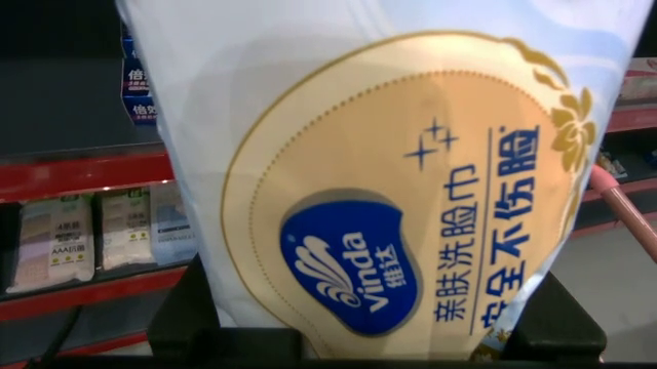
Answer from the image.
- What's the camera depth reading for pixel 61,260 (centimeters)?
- 62.8 cm
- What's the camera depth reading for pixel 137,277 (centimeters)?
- 66.3 cm
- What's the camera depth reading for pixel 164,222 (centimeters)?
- 68.3 cm
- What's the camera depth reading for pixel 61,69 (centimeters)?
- 38.0 cm
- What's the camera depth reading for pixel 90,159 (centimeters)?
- 33.5 cm
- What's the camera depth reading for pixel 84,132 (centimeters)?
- 34.7 cm
